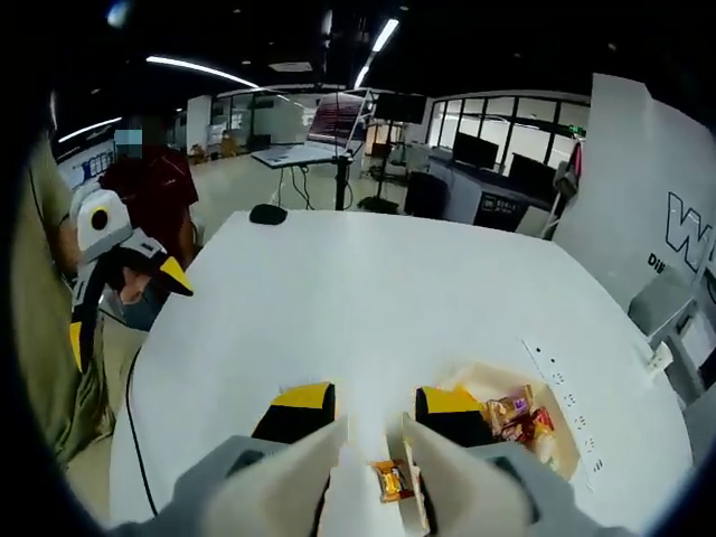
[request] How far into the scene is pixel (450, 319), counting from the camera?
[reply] roughly 33 centimetres
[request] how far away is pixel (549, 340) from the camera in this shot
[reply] roughly 32 centimetres
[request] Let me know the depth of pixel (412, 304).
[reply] roughly 35 centimetres
